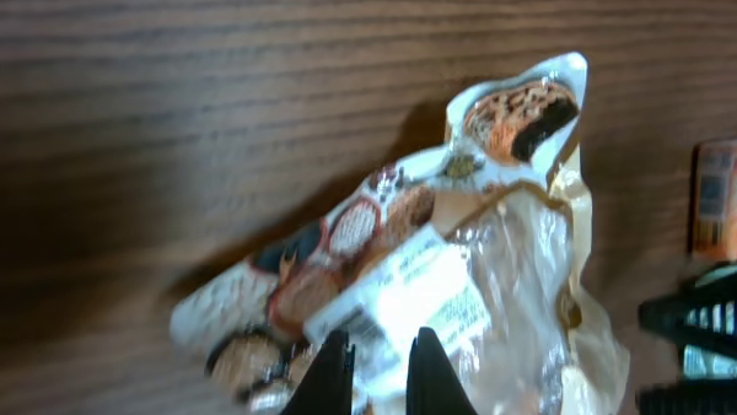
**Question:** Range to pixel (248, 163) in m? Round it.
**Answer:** 0.12 m

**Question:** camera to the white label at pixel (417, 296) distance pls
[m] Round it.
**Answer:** 0.12 m

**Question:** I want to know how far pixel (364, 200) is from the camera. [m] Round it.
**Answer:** 0.12 m

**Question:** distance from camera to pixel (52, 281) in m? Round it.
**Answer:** 0.10 m

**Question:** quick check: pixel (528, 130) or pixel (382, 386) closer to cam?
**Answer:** Pixel (382, 386)

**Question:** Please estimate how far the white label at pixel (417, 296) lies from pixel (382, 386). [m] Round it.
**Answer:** 0.03 m

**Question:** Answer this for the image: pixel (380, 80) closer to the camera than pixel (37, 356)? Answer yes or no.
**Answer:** No

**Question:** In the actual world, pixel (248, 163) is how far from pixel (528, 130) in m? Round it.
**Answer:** 0.10 m

